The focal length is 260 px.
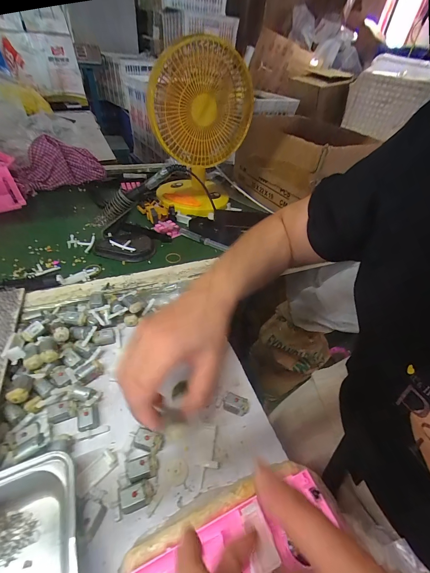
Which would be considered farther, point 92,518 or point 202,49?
point 202,49

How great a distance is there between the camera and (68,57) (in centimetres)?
150.0

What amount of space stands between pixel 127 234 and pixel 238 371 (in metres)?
0.37

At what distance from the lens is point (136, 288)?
1.421 ft

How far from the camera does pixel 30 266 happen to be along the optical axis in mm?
464

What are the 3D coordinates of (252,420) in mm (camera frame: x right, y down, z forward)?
(45, 158, 306)

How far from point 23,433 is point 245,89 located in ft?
2.24

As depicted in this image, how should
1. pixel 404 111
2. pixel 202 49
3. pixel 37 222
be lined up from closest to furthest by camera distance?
pixel 202 49 → pixel 37 222 → pixel 404 111

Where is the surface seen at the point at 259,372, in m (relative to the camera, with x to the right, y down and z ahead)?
(0.180, 0.350, 1.047)

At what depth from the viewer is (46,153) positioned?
67.9 cm

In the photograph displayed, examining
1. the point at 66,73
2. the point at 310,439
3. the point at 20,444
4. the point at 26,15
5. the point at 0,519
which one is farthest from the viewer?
the point at 66,73

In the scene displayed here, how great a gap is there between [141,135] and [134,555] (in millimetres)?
1880

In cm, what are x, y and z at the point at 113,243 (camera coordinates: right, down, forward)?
(-19.6, -8.3, 50.1)

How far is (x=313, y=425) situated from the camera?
374mm

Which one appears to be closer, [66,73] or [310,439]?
[310,439]

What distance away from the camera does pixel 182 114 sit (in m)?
0.53

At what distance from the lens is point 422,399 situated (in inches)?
7.45

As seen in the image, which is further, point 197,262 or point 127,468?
point 197,262

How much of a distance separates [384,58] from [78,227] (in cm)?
129.4

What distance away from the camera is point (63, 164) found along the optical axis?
703mm

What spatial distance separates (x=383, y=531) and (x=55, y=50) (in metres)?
2.00

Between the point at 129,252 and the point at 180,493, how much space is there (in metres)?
0.39

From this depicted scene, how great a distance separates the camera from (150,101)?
0.59 metres
